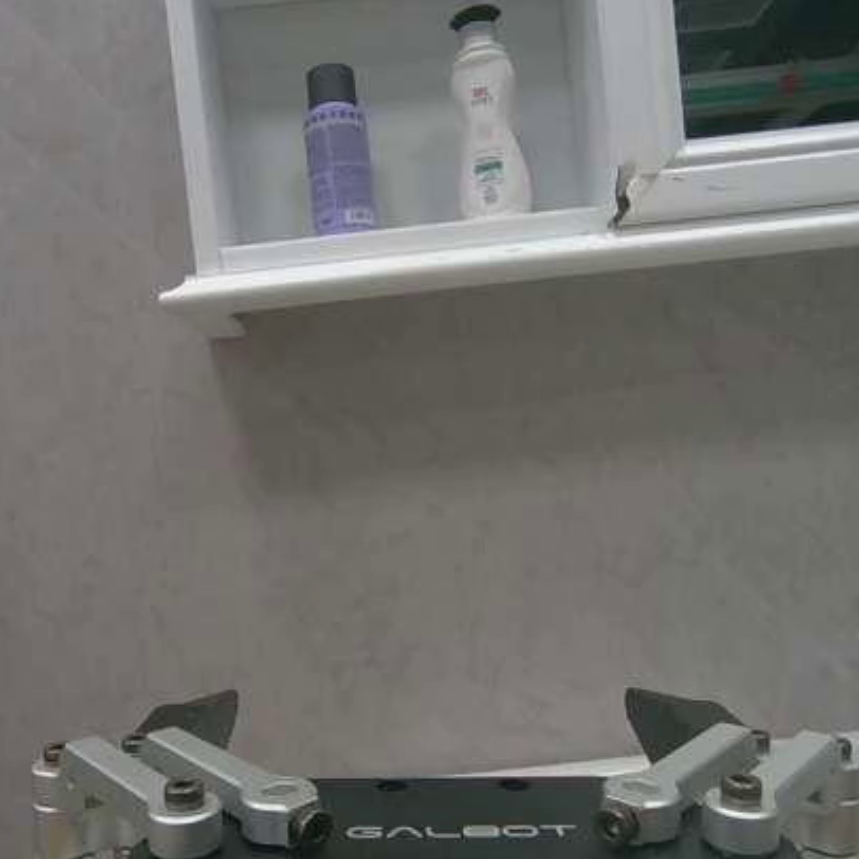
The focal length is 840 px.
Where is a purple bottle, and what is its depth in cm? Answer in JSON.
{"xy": [337, 128], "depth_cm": 56.1}
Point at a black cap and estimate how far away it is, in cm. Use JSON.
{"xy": [333, 79], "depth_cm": 55.0}
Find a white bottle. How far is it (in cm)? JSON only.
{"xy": [498, 185], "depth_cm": 56.1}
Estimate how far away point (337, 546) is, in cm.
66.3
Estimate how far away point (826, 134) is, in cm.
52.8
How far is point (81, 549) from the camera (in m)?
0.667
